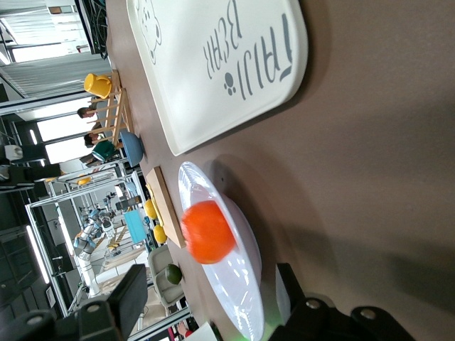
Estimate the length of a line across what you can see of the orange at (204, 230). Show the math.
True size ≈ 7.0 cm
Edge pixels: (192, 205), (219, 260)
Size in the image = √((219 − 192)² + (260 − 205)²) = 61 px
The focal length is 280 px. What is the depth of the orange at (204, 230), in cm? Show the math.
Depth = focal length × true size ÷ size in the image = 280 × 7.0 ÷ 61 = 32.1 cm
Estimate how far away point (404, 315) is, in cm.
14.2
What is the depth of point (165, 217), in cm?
90.1
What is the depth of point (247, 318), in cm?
31.1
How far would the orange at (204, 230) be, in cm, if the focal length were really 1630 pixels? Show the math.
Depth = focal length × true size ÷ size in the image = 1630 × 7.0 ÷ 61 = 187.0 cm
